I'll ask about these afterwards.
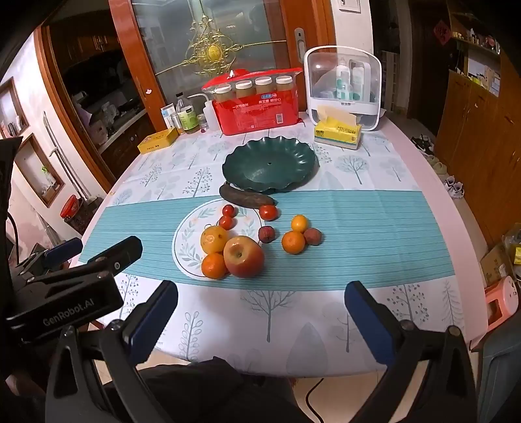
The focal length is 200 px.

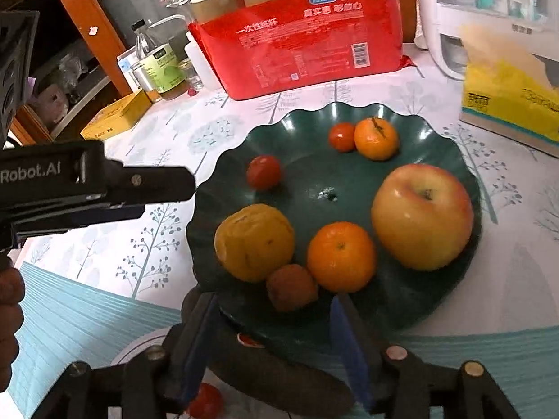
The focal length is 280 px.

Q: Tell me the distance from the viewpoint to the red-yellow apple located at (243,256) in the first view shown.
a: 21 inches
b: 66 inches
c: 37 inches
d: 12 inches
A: d
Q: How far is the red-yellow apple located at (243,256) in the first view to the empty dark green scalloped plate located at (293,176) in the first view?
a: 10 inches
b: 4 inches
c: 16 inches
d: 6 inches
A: a
